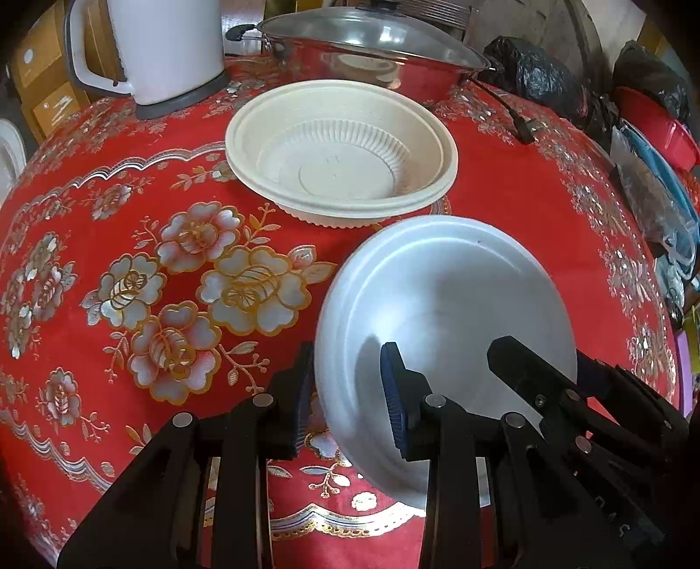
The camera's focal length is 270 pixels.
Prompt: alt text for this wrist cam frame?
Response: Black gripper jaws at a white dish on a flowered red tablecloth, with a cream bowl behind it.

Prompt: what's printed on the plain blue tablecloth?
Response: The tablecloth is red rather than plain blue, and it has a pattern of flowers and leaves.

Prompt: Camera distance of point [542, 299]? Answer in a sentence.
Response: The distance between the lens and point [542, 299] is 11.7 centimeters.

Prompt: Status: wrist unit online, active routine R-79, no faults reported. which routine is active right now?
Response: The active routine is R-79.

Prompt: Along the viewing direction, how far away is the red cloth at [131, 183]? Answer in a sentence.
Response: The estimated depth of the red cloth at [131, 183] from the camera is 16.8 centimeters.

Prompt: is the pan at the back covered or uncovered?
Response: It's covered with a lid.

